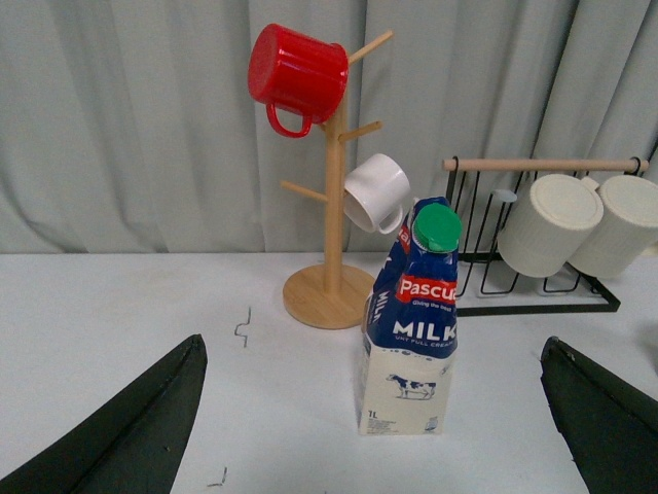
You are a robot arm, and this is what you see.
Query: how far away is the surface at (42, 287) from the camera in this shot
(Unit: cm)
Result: 53.8cm
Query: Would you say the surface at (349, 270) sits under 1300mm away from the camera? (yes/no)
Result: yes
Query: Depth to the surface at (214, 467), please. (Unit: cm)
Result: 33.4cm
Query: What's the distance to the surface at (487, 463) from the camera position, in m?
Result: 0.340m
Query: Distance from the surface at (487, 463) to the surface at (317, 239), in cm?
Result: 36.2cm
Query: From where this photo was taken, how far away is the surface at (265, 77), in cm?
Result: 34.5cm
